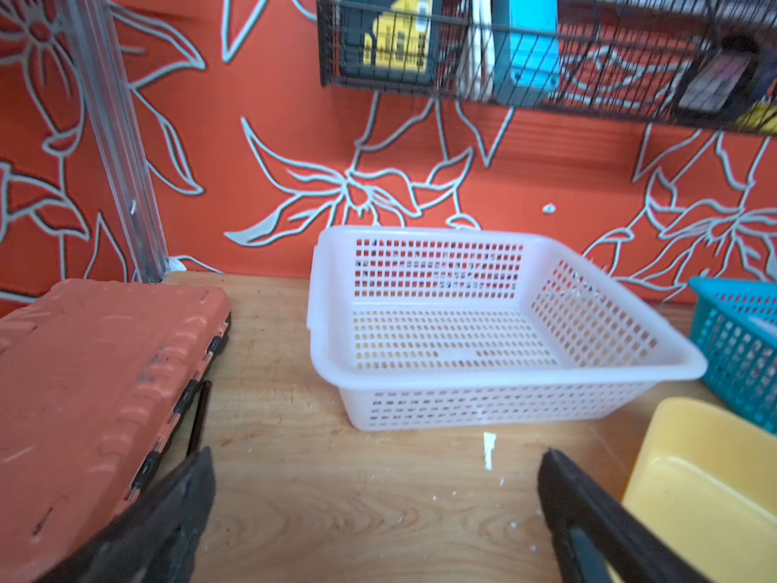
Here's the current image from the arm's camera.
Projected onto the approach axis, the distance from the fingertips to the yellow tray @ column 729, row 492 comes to 12 centimetres.
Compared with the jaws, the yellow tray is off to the right.
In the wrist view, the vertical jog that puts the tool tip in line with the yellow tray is 20 centimetres down.
